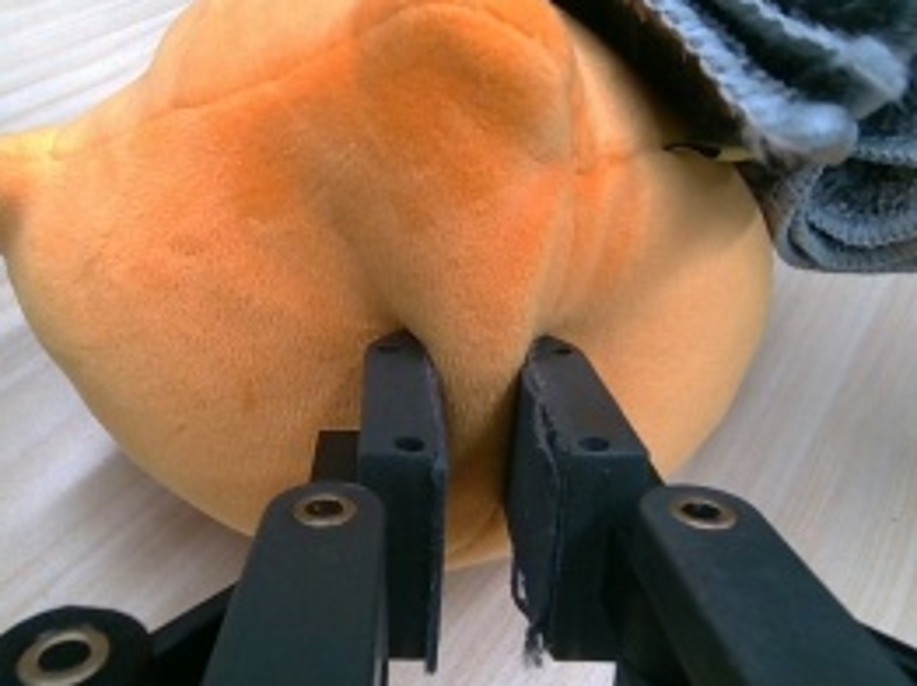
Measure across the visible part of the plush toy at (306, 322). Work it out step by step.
Real size ≈ 9.5 cm
Edge pixels: (125, 450), (635, 92)
Apparent size = √((635 − 125)² + (450 − 92)²) = 623 px
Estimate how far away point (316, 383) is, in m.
0.106
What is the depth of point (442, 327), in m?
0.096
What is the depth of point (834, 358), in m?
0.238
